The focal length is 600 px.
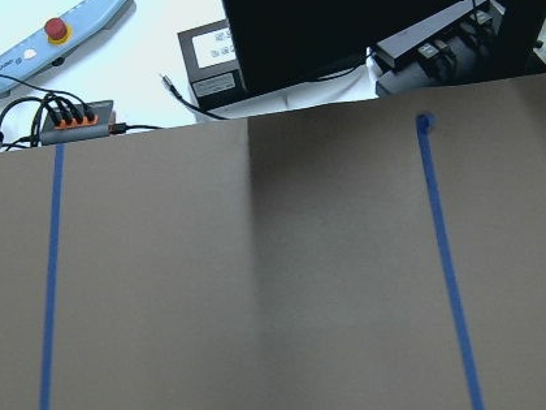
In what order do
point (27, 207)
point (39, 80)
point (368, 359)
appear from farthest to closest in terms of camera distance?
1. point (39, 80)
2. point (27, 207)
3. point (368, 359)

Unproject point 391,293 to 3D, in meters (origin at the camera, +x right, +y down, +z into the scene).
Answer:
(0.112, 0.084, 0.569)

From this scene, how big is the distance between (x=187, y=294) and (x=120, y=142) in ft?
0.647

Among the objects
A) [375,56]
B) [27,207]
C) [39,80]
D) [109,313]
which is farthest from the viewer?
[39,80]

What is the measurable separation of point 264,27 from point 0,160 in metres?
0.351

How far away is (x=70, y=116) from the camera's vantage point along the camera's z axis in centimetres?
77.5

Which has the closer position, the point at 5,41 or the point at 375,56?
the point at 375,56

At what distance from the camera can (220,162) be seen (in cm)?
64.6

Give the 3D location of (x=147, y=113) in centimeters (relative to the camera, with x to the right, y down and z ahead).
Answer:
(-16.6, -12.0, 79.5)

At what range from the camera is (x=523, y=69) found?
66.2cm

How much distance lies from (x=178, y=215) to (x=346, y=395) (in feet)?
0.808

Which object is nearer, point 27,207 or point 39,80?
point 27,207

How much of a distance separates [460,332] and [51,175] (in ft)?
1.508

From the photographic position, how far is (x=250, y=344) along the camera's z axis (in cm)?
56.7

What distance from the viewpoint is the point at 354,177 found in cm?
61.9

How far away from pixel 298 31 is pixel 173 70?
29.4 cm

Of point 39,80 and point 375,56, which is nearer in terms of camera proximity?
point 375,56

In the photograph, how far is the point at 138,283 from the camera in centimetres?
60.4

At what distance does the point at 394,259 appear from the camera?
0.581 meters

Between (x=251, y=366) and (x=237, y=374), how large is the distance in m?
0.015

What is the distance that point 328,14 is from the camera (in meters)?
0.571

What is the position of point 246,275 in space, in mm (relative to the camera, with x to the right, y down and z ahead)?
(-26, 70, 593)

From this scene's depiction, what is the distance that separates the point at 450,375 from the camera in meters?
0.534
